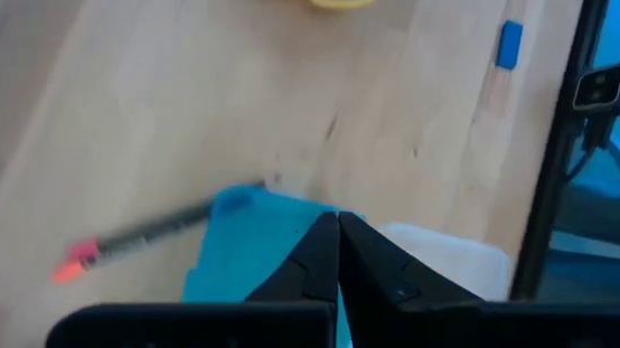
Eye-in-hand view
**i need the depth for pixel (x=112, y=181)
Spell it out.**
thirty centimetres

**i need the depth for pixel (x=207, y=261)
Spell it out.**
thirty-one centimetres

**i need the depth for the red-tipped pencil at (x=141, y=238)
Spell it out.**
thirty centimetres

**i need the depth for pixel (x=212, y=144)
Spell it out.**
thirty-one centimetres

**i need the depth for pixel (x=68, y=303)
Spell it out.**
twenty-eight centimetres

**i need the depth for pixel (x=29, y=94)
Spell it out.**
twenty-eight centimetres

**How far from the camera would you say pixel (x=95, y=26) is? Spell it out.**
thirty centimetres

